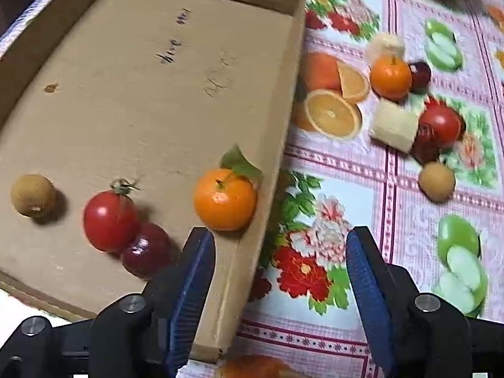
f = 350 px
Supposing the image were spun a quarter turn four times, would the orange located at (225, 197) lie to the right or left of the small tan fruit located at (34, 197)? Right.
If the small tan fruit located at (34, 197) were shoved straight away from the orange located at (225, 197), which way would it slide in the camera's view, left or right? Left.
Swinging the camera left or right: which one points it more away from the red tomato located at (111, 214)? Right.
